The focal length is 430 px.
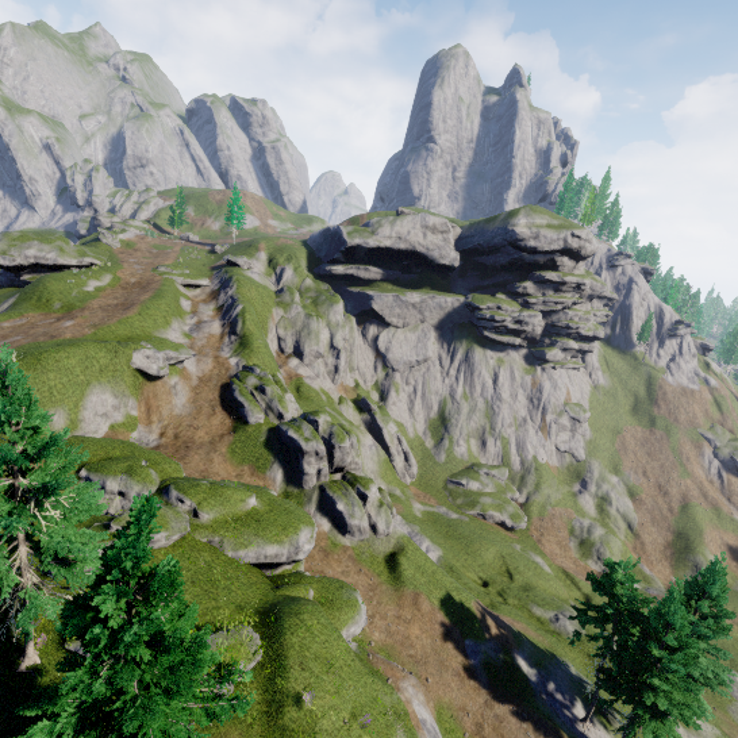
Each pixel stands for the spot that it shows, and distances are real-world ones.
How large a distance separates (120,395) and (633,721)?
44.3m

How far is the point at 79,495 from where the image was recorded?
16610 mm

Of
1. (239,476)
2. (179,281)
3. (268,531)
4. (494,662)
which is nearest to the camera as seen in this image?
(268,531)

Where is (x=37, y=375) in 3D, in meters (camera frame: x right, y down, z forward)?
(-28.19, 0.48, 35.28)

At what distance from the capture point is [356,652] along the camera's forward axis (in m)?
23.9

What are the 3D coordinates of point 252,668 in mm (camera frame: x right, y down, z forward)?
(-4920, 12464, 18365)

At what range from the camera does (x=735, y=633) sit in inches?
2115

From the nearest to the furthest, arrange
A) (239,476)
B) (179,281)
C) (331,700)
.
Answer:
(331,700), (239,476), (179,281)

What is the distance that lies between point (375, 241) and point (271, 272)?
59.3 ft

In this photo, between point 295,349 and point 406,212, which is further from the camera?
point 406,212

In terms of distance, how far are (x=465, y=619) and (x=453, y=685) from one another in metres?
4.81

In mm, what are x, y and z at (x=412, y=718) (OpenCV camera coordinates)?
(2056, 16757, 21686)

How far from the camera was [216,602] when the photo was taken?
820 inches

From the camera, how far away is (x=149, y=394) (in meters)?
40.5

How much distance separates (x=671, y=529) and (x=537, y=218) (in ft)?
170

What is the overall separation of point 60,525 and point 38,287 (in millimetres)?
45462

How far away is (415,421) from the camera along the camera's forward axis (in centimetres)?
7067

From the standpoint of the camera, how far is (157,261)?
64.7m

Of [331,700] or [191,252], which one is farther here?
[191,252]

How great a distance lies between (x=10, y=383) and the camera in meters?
13.5

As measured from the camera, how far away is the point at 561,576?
5575 cm

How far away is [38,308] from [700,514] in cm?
9515

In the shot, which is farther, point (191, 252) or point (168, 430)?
point (191, 252)
